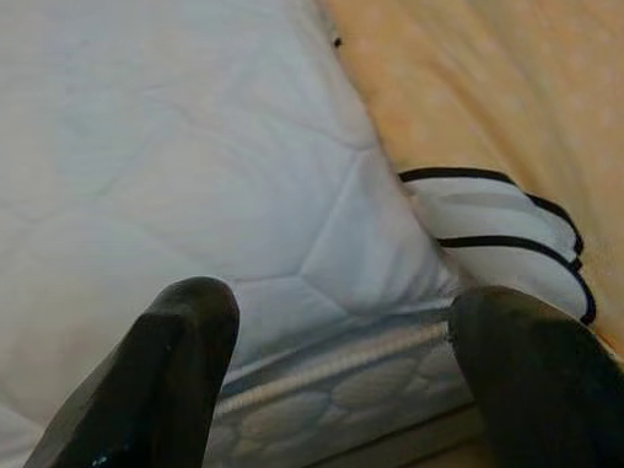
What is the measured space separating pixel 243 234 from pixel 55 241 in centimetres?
9.9

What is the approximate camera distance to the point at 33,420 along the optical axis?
25.0 centimetres

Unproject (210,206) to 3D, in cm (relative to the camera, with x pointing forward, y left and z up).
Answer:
(28.1, 5.7, 1.5)

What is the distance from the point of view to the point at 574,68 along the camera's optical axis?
0.321 metres

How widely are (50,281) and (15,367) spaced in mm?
46

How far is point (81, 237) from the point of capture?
0.267m

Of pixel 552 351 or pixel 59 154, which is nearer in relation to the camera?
pixel 552 351

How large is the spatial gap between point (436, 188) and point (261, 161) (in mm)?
103

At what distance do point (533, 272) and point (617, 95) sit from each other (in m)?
0.124

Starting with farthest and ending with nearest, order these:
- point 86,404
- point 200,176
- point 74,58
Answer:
1. point 74,58
2. point 200,176
3. point 86,404

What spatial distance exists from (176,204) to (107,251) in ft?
0.145

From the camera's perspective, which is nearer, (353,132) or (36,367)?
(36,367)

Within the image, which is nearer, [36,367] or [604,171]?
[36,367]

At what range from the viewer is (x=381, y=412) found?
1.322 ft

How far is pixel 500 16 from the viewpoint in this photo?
0.349m

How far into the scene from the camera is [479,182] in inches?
11.32

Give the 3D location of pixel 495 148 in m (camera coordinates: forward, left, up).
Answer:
(0.299, -0.108, 0.050)

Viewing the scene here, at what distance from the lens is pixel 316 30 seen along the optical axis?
14.06 inches

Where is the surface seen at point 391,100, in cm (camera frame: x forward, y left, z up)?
(31.2, -4.9, 8.2)

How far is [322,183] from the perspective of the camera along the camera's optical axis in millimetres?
296

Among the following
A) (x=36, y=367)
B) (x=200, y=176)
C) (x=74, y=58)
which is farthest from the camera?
(x=74, y=58)

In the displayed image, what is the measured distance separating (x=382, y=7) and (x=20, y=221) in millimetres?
266

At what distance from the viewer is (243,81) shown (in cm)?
32.7
